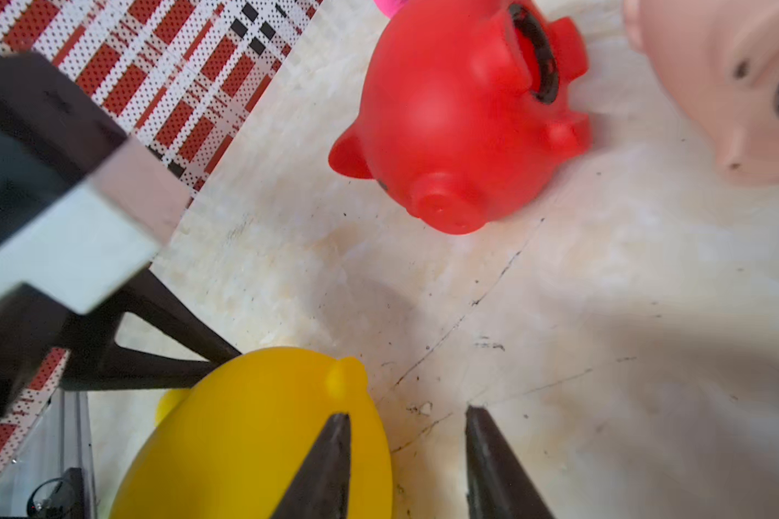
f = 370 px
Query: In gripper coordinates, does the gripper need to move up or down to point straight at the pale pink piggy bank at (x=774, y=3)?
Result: up
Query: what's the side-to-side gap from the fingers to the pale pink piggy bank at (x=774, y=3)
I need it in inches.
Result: 3.7 in to the right
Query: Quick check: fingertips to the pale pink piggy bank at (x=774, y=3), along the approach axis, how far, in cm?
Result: 4.6 cm
